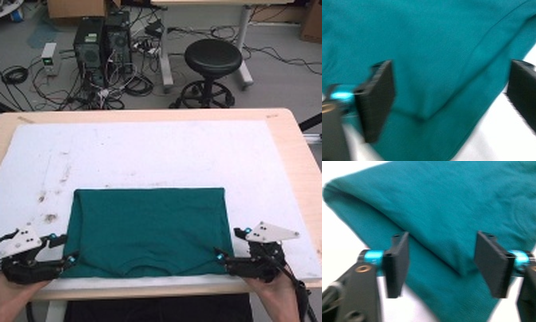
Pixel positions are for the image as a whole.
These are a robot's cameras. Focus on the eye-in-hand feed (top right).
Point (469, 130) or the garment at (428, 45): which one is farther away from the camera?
the garment at (428, 45)
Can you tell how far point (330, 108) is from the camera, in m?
0.070 metres
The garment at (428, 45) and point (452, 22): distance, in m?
0.037 metres
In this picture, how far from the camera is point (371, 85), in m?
0.085 metres
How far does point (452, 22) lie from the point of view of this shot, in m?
0.170 metres
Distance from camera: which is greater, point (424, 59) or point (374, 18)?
point (374, 18)
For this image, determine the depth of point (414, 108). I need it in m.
0.133 metres
